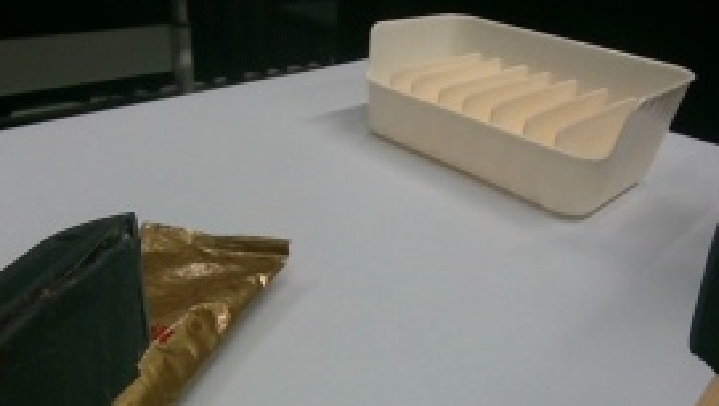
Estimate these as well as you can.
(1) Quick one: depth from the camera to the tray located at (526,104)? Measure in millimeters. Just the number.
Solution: 446
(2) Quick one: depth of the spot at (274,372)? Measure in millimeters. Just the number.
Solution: 258
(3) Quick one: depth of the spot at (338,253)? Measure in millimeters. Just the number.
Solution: 347
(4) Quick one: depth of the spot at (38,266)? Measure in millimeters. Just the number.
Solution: 69
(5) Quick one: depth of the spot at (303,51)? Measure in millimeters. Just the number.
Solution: 2870
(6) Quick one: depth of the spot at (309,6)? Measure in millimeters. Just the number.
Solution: 2034
